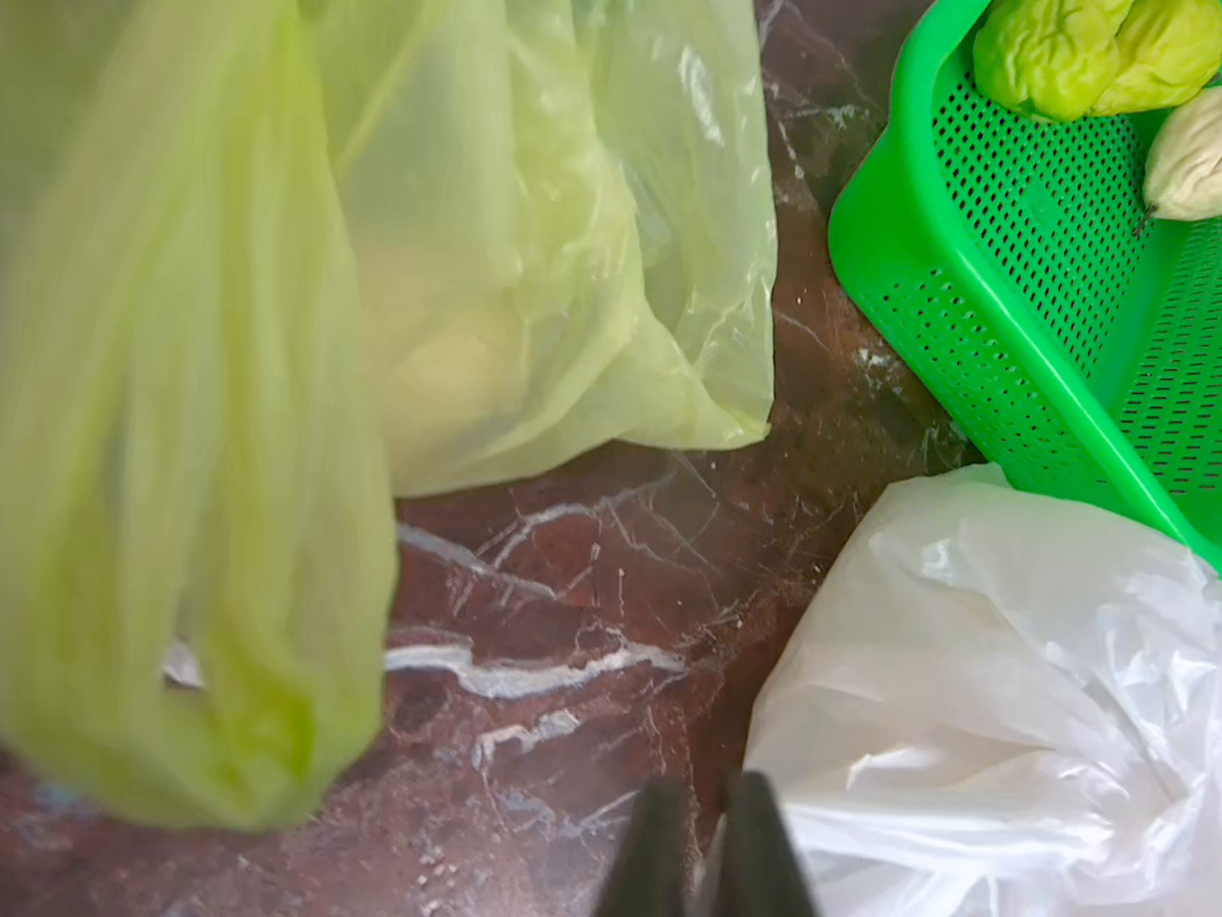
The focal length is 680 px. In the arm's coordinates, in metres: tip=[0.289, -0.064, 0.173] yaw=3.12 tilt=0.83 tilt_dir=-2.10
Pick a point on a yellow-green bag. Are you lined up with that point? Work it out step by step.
Yellow-green bag: at (304, 114)
Where the gripper would land if lowered vertically: (488, 684)
Offset right in the picture ≈ -0.057 m
Offset up in the picture ≈ 0.078 m
Picture right, in the arm's axes = (cos(yaw), sin(yaw)) = (cos(3.12), sin(3.12)) = (-1.000, 0.022)
Picture up, in the arm's axes = (-sin(yaw), cos(yaw)) = (-0.022, -1.000)
Move = offset right · picture right + offset up · picture up = -0.057 · (-1.000, 0.022) + 0.078 · (-0.022, -1.000) = (0.055, -0.079) m
Target = tip + move = (0.289, -0.064) + (0.055, -0.079) = (0.344, -0.143) m
Length of the move = √(0.055² + (-0.079)²) = 0.096 m
Lined up (within 0.02 m)? 0.096 ≥ 0.02, so no
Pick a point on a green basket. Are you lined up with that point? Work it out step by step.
Green basket: at (1129, 361)
Where the gripper would land if lowered vertically: (488, 684)
Offset right in the picture ≈ 0.365 m
Offset up in the picture ≈ 0.156 m
Picture right, in the arm's axes = (cos(yaw), sin(yaw)) = (cos(3.12), sin(3.12)) = (-1.000, 0.022)
Picture up, in the arm's axes = (-sin(yaw), cos(yaw)) = (-0.022, -1.000)
Move = offset right · picture right + offset up · picture up = 0.365 · (-1.000, 0.022) + 0.156 · (-0.022, -1.000) = (-0.368, -0.148) m
Target = tip + move = (0.289, -0.064) + (-0.368, -0.148) = (-0.079, -0.212) m
Length of the move = √((-0.368)² + (-0.148)²) = 0.397 m
Lined up (within 0.02 m)? 0.397 ≥ 0.02, so no
